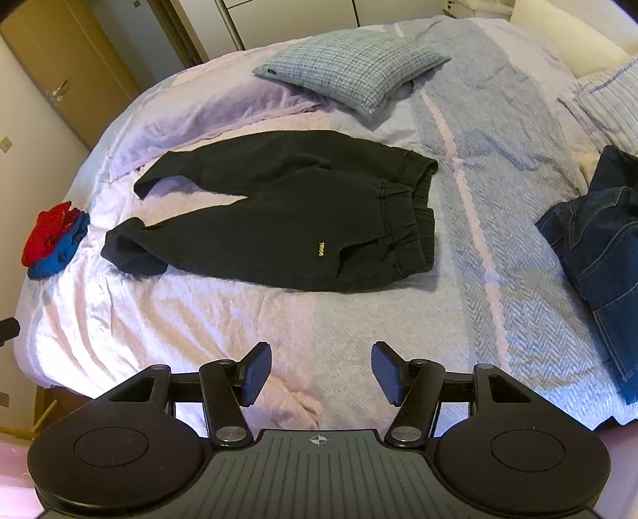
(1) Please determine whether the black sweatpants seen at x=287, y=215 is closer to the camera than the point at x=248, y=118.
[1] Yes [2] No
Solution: [1] Yes
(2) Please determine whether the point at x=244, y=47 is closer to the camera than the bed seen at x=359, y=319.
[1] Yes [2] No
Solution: [2] No
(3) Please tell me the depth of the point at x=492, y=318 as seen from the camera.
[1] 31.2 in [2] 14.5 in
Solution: [2] 14.5 in
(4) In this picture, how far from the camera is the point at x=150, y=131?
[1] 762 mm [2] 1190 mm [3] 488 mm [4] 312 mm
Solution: [1] 762 mm
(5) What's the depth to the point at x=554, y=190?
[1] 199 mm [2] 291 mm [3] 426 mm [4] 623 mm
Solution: [3] 426 mm
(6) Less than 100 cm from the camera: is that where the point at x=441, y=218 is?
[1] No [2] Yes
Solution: [2] Yes
